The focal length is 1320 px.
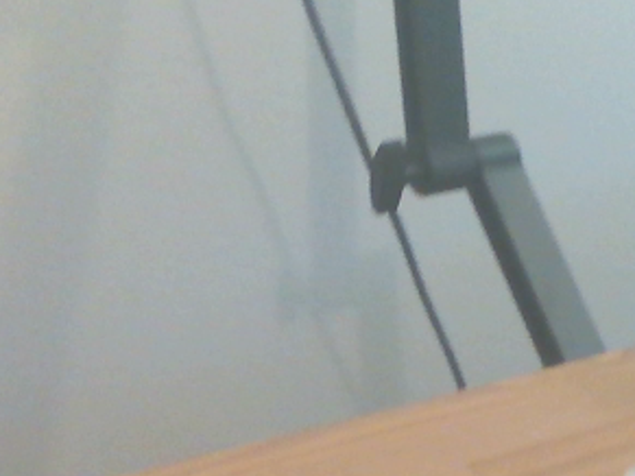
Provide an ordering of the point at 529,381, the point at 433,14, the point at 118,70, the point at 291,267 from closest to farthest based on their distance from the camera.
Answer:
the point at 529,381 → the point at 433,14 → the point at 118,70 → the point at 291,267

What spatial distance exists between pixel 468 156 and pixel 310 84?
0.156 metres

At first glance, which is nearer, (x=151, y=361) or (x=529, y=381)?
(x=529, y=381)

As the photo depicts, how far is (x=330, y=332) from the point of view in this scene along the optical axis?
2.807 ft

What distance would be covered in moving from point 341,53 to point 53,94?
16.8 centimetres

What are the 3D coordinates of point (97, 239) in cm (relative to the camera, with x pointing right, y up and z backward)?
(-12.2, -0.1, -75.1)

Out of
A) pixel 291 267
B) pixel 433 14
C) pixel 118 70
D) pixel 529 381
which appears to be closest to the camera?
pixel 529 381

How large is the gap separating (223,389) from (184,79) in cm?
20.7

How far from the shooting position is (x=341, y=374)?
0.875 metres

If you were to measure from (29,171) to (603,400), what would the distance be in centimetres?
35.1

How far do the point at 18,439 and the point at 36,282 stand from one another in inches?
3.95

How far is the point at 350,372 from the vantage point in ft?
2.878

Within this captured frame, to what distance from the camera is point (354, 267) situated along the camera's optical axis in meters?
0.842

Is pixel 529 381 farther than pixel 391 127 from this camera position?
No

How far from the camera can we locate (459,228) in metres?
0.852

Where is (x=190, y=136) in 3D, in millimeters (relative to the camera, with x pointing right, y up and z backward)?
(-70, 57, -751)

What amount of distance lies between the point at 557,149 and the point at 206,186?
250mm

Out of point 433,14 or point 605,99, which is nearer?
point 433,14

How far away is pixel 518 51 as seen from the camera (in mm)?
827

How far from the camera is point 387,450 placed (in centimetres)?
46.1

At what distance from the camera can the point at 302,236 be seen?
81.5cm

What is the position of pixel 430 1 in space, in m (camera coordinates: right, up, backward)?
(0.053, 0.111, -0.622)

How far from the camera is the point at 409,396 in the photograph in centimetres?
91.1
